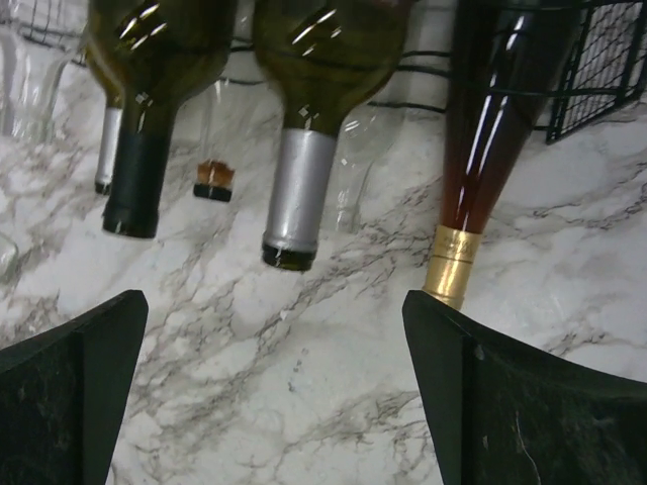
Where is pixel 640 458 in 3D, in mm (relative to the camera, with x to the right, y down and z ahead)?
(39, 27, 57)

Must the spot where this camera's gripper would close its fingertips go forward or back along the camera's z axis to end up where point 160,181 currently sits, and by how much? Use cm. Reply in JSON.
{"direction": "forward", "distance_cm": 8.6}

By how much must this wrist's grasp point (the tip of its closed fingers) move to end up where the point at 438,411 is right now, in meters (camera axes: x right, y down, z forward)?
(0.047, 0.026, -0.027)

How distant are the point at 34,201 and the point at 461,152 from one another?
1.329ft

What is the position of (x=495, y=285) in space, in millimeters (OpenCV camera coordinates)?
(132, 33, 346)

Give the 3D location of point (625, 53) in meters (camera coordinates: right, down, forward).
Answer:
(0.207, -0.131, 0.316)

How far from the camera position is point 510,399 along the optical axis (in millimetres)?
82

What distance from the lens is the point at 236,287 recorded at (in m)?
0.388

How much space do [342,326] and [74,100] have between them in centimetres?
33.1

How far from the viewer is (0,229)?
0.435 metres

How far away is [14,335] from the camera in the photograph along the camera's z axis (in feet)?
1.454

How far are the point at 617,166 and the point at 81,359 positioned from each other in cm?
35.6

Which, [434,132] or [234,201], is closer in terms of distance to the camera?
[434,132]

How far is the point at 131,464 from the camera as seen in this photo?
0.428m

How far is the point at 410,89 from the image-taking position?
1.133 ft

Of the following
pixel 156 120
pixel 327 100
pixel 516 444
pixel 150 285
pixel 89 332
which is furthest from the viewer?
pixel 150 285

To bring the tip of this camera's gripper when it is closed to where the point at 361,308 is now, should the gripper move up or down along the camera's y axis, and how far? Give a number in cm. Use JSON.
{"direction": "down", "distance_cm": 3.5}

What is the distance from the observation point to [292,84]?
0.666 feet

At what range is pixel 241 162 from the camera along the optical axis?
0.377 meters

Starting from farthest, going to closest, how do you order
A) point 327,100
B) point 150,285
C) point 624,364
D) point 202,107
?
point 150,285 > point 202,107 > point 624,364 > point 327,100

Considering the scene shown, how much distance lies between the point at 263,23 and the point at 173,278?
266 mm

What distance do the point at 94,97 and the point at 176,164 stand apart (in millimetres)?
108

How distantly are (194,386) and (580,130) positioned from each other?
38.3cm

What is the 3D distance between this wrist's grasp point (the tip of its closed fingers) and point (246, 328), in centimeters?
25.4

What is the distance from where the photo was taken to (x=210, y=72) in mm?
229

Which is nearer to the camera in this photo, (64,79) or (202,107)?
(202,107)

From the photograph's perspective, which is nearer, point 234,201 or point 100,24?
point 100,24
